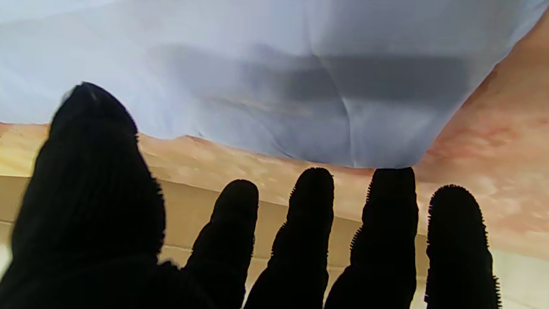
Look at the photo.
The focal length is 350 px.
[request] Which is further off, the spot at pixel [539, 221] or the spot at pixel [274, 192]?
[reply] The spot at pixel [274, 192]
[request] Depth to the spot at pixel [263, 217], please.
[reply] 12.0 inches
[request] Is the separation between the spot at pixel [157, 158] and the camera under 20 inches? Reply YES or NO.
[reply] YES
[request] Is distance camera to the spot at pixel [178, 240] smaller than 28 inches? Reply YES or NO.
[reply] YES
[request] Depth-wise, the spot at pixel [470, 35] or the spot at pixel [443, 176]: which comes first?
[reply] The spot at pixel [470, 35]
[request] I need the actual distance from the spot at pixel [443, 176] to the spot at pixel [274, 192], not the on-screen one.
[reply] 4.9 inches
